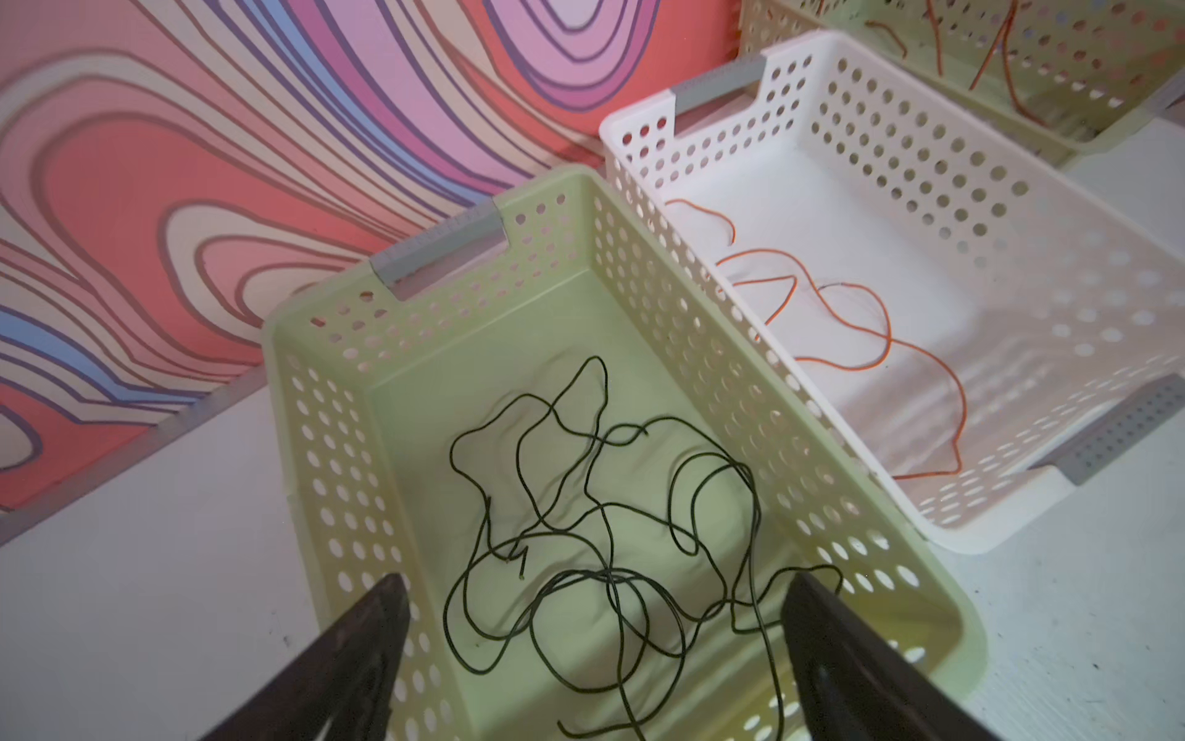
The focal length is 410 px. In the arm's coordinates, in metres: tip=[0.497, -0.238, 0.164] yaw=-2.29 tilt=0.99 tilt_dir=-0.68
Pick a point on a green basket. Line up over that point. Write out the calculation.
Green basket: at (389, 372)
Spot straight below the gripper: (609, 614)
Gap right in the image ≈ -0.153 m
Gap up in the image ≈ 0.141 m
Image right, in the arm's axes = (cos(yaw), sin(yaw)) = (cos(-2.29), sin(-2.29)) = (-0.659, -0.752)
Image up, in the arm's axes = (-sin(yaw), cos(yaw)) = (0.752, -0.659)
Move = gap right × image right + gap up × image up = -0.153 × (-0.659, -0.752) + 0.141 × (0.752, -0.659) = (0.207, 0.022) m
New position = tip + move = (0.497, -0.238) + (0.207, 0.022) = (0.704, -0.216) m
Distance to move = √(0.207² + 0.022²) = 0.208 m
Lined up before the move (within 0.02 m)? 0.208 ≥ 0.02, so no
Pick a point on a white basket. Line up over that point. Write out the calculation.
White basket: at (853, 173)
Spot straight below the gripper: (609, 614)
Gap right in the image ≈ 0.210 m
Gap up in the image ≈ 0.294 m
Image right, in the arm's axes = (cos(yaw), sin(yaw)) = (cos(-2.29), sin(-2.29)) = (-0.659, -0.752)
Image up, in the arm's axes = (-sin(yaw), cos(yaw)) = (0.752, -0.659)
Move = gap right × image right + gap up × image up = 0.210 × (-0.659, -0.752) + 0.294 × (0.752, -0.659) = (0.083, -0.352) m
New position = tip + move = (0.497, -0.238) + (0.083, -0.352) = (0.580, -0.590) m
Distance to move = √(0.083² + (-0.352)²) = 0.362 m
Lined up before the move (within 0.02 m)? 0.362 ≥ 0.02, so no
